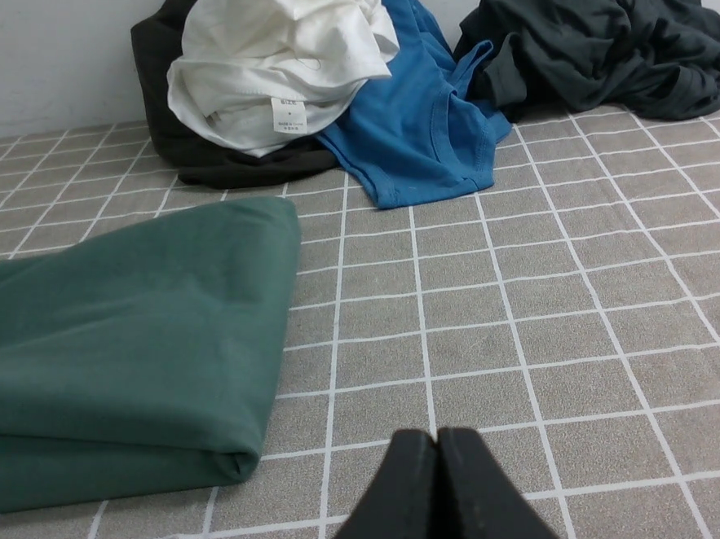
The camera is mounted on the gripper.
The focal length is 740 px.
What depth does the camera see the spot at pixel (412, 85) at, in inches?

24.2

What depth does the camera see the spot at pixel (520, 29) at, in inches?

23.7

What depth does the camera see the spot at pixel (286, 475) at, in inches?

13.3

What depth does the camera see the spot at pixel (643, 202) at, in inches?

19.6

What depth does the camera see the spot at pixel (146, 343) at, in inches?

14.7

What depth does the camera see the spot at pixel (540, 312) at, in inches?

16.2

